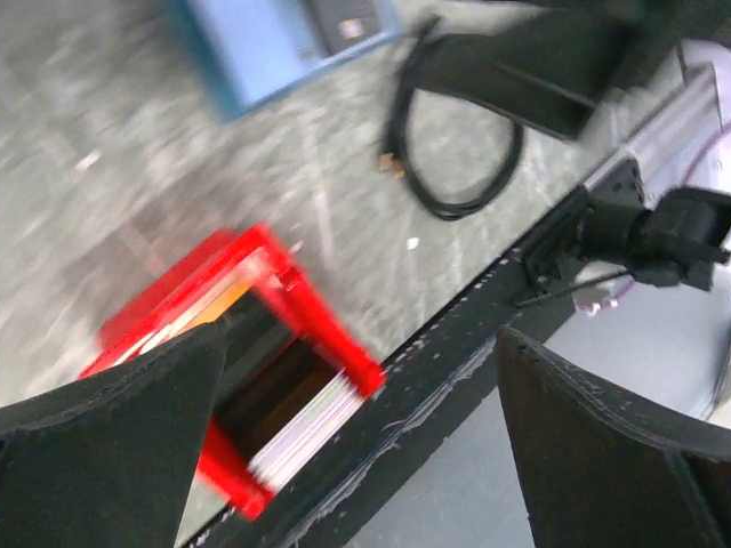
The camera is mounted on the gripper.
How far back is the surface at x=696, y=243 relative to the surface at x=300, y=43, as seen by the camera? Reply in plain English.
The range offset of the surface at x=696, y=243 beyond the surface at x=300, y=43 is 0.085 m.
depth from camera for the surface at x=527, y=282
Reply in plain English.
From the lens, the surface at x=527, y=282 is about 0.507 m away.
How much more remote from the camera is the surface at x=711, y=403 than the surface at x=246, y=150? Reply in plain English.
The depth gap between the surface at x=246, y=150 and the farther surface at x=711, y=403 is 0.490 m.
